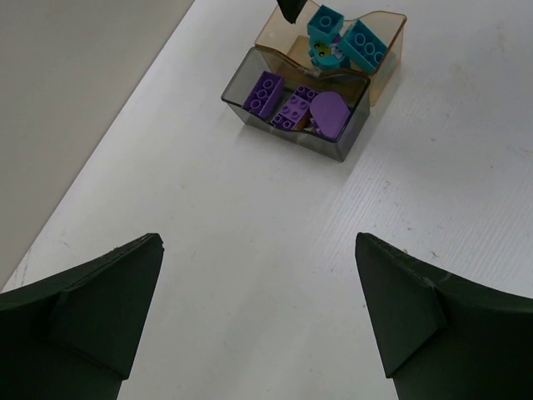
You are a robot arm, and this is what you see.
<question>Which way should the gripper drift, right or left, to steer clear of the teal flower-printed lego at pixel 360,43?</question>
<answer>left</answer>
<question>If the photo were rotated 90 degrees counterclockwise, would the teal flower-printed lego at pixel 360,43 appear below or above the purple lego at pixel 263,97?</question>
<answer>above</answer>
